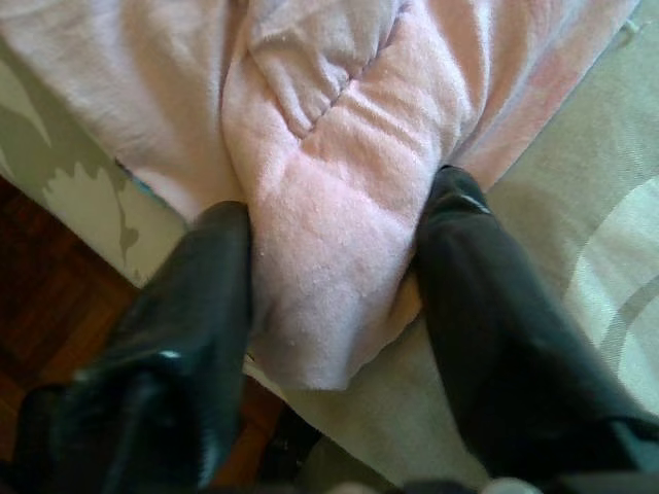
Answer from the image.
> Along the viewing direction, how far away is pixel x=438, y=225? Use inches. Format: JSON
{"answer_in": 3.1}
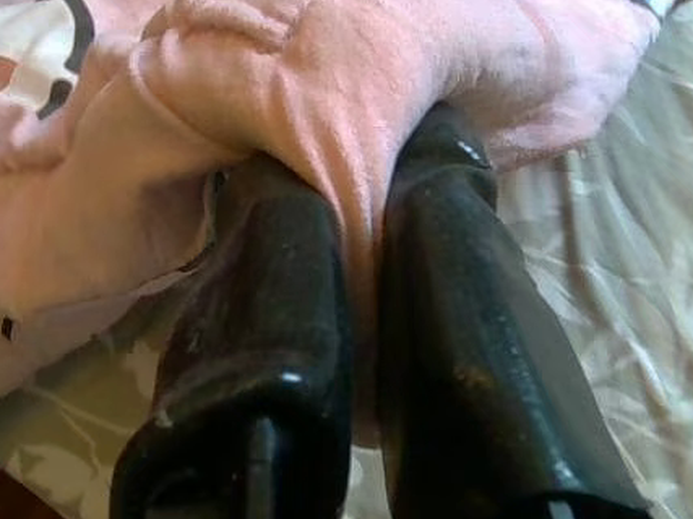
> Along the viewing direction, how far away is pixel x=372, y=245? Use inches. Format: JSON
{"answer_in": 2.6}
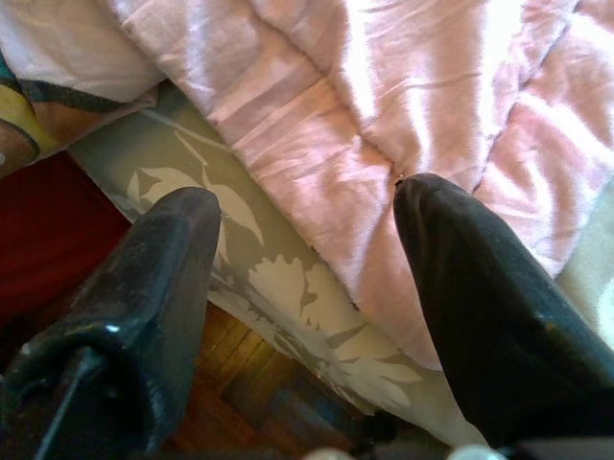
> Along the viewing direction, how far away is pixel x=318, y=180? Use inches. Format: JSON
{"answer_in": 6.4}
